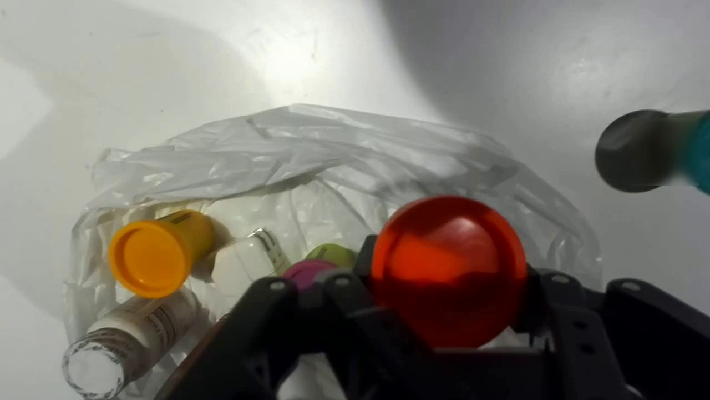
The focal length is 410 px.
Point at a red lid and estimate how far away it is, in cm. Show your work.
Position in the image: (449, 245)
Opposite edges: (391, 218), (513, 322)
Size in pixels = sqrt((513 - 391)**2 + (322 - 218)**2) = 160 px
True size ~ 5.3 cm
Depth = focal length * true size / size in pixels = 410 * 5.3 / 160 = 13.6 cm
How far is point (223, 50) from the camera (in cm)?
27.3
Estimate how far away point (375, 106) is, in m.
0.270
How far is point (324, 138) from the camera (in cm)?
23.8
